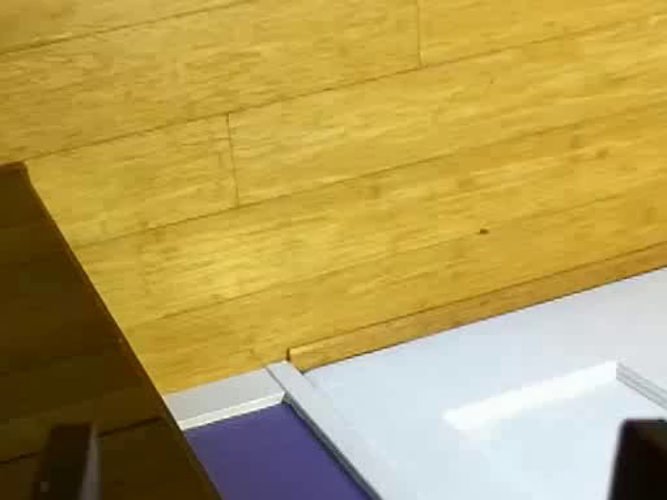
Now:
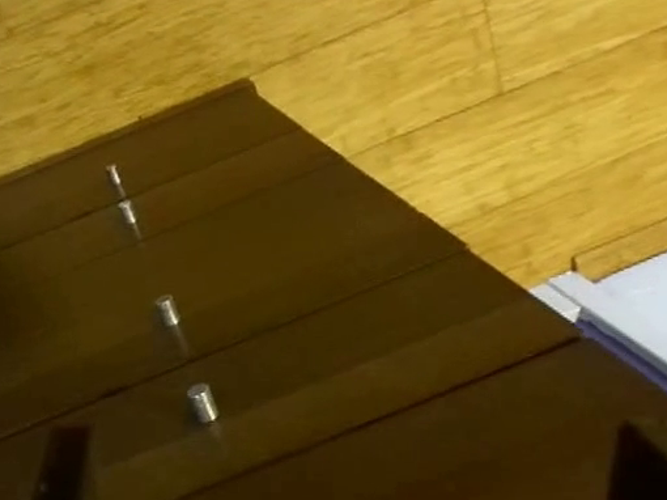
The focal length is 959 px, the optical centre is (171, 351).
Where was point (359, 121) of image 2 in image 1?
[117, 211]
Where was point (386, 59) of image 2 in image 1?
[145, 164]
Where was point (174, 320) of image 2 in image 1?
out of view
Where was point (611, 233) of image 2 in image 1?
[320, 333]
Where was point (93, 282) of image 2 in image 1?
out of view
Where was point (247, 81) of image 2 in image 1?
[22, 165]
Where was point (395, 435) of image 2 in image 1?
[16, 473]
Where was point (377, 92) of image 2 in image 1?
[135, 190]
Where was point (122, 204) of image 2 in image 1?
out of view
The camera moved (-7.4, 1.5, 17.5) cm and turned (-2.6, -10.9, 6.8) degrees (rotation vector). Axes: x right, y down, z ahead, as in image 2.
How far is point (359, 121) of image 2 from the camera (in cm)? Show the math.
Same point in image 1: (117, 211)
Lens distortion: small
Corrected for the turn = (117, 211) rotated by (2.6, 10.9, -6.8) degrees = (281, 162)
Disparity in x = 281 - 359 = -78 px
Pixels from centre = 281 - 171 = 110 px
Depth = (focal length * move right - pixels from centre * move ahead) / disparity = (959 * (-7.4) - 110 * 17.5) / (-78) = (-7096.6 - 1925) / (-78) = -9021.6 / (-78) = 115.7 cm
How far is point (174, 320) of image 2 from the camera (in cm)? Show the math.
Same point in image 1: out of view, so can't triangulate
Depth by eye ≈ 60.7 cm
